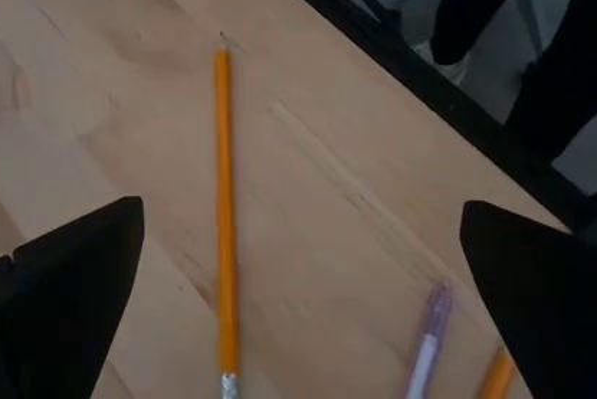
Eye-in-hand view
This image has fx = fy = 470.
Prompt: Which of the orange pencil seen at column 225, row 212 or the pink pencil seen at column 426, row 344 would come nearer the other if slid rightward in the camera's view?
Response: The orange pencil.

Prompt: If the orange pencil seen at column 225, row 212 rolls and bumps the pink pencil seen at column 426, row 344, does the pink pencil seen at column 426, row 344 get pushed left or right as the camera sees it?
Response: Right.

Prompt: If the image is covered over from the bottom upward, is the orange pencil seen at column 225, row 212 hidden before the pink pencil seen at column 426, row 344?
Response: No.

